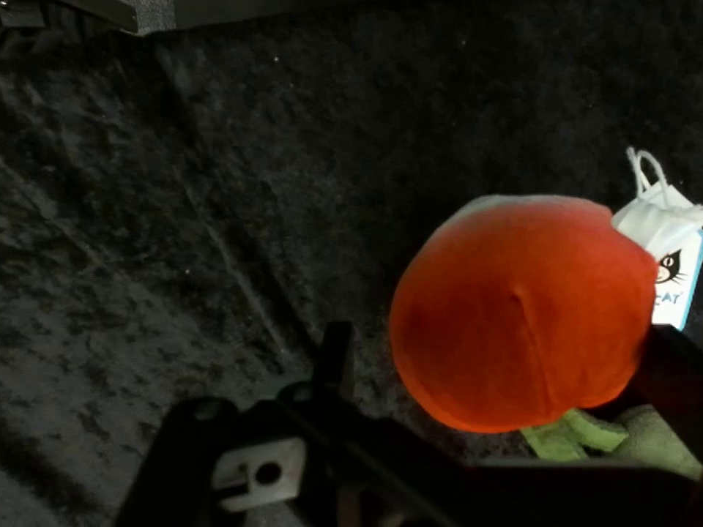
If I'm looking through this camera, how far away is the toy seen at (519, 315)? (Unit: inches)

5.4 inches

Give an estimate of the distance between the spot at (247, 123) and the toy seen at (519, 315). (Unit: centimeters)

12.0 centimeters

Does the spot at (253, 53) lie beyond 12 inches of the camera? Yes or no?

no

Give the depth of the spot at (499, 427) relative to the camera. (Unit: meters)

0.152 meters

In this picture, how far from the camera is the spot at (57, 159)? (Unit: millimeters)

211 millimeters

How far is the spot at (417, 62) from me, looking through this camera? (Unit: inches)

7.3 inches

